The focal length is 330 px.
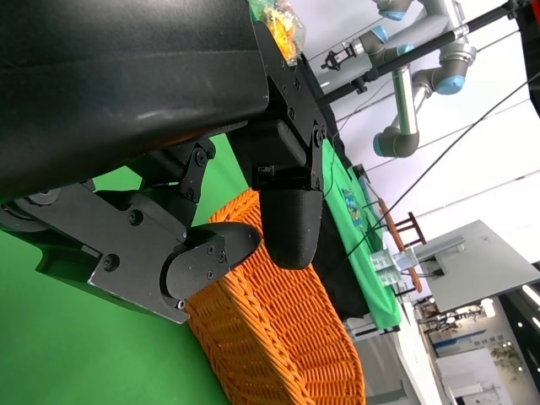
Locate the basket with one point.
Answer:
(278, 338)

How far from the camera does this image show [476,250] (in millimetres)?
1380

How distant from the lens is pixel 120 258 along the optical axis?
8.2 cm

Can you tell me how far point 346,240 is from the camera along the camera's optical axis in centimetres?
92.8

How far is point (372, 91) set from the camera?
70.70 inches

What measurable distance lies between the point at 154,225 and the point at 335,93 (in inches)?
30.42

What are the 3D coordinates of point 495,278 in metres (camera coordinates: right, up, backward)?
(0.808, -0.273, -1.202)

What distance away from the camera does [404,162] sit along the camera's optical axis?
6.316ft

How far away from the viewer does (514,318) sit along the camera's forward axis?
4592 millimetres

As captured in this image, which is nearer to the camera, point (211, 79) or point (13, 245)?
point (211, 79)

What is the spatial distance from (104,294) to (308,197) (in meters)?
0.077

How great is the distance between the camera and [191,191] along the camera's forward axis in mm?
132

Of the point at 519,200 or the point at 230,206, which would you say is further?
the point at 519,200

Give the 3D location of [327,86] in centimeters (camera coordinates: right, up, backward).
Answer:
(24.9, 56.0, -158.2)

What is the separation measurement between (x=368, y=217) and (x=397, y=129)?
18.69 inches

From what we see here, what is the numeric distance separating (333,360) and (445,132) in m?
1.733

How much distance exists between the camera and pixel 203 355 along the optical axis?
0.315 metres

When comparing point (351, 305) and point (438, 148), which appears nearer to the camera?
point (351, 305)
